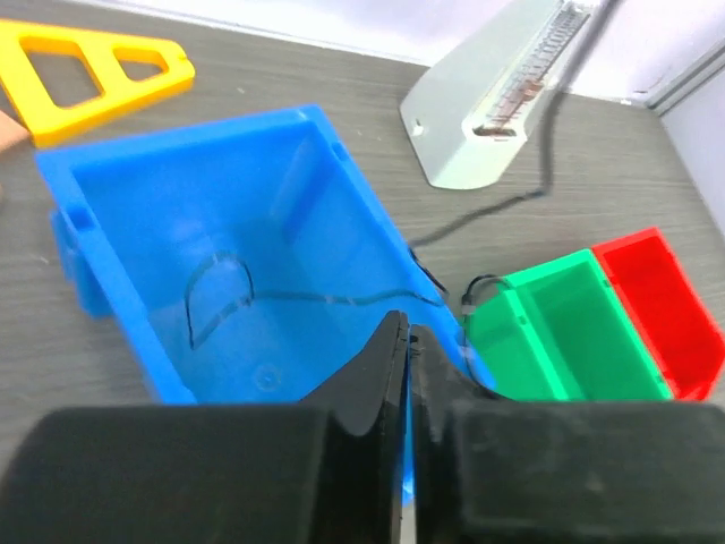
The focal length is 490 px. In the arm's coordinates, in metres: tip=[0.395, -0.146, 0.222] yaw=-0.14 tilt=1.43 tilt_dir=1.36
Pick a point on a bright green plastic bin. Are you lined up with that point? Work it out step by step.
Bright green plastic bin: pixel (552, 333)
Going straight down, the gripper lands at: (261, 453)
Offset right in the picture ≈ 0.253 m
Offset up in the picture ≈ 0.131 m
Picture right, in the arm's axes = (cos(yaw), sin(yaw)) = (cos(-0.14), sin(-0.14)) = (0.990, -0.140)
Picture up, in the arm's axes = (-sin(yaw), cos(yaw)) = (0.140, 0.990)
Move = offset right × picture right + offset up × picture up = 0.253 × (0.990, -0.140) + 0.131 × (0.140, 0.990) = (0.269, 0.094) m
New position = tip + move = (0.395, -0.146) + (0.269, 0.094) = (0.664, -0.052) m
Distance to move = √(0.269² + 0.094²) = 0.285 m
Lined up (within 0.02 m)? 0.285 ≥ 0.02, so no
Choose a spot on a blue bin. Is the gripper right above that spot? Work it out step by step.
Blue bin: pixel (224, 231)
Going straight down, the gripper lands at: (261, 453)
Offset right in the picture ≈ -0.051 m
Offset up in the picture ≈ 0.147 m
Picture right, in the arm's axes = (cos(yaw), sin(yaw)) = (cos(-0.14), sin(-0.14)) = (0.990, -0.140)
Picture up, in the arm's axes = (-sin(yaw), cos(yaw)) = (0.140, 0.990)
Move = offset right × picture right + offset up × picture up = -0.051 × (0.990, -0.140) + 0.147 × (0.140, 0.990) = (-0.030, 0.153) m
New position = tip + move = (0.395, -0.146) + (-0.030, 0.153) = (0.365, 0.007) m
Distance to move = √((-0.030)² + 0.153²) = 0.156 m
Lined up (within 0.02 m)? 0.156 ≥ 0.02, so no
